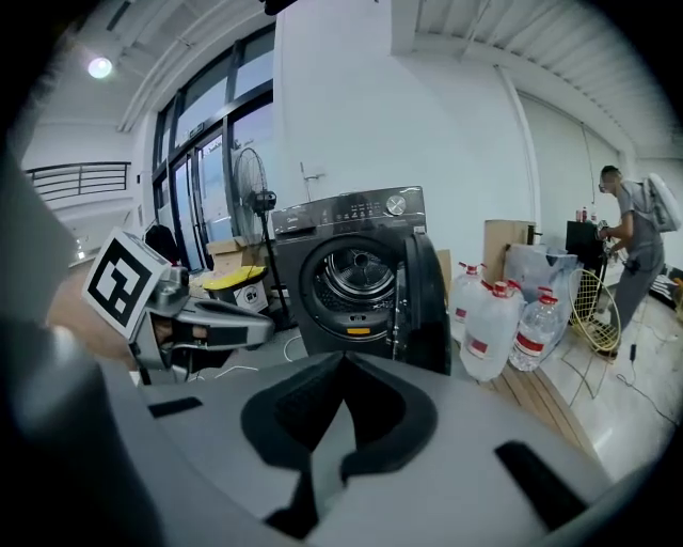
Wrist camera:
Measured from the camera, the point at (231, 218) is 183.1 centimetres away.
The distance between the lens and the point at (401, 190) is 50.2 centimetres.
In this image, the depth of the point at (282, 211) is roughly 60.8 centimetres.
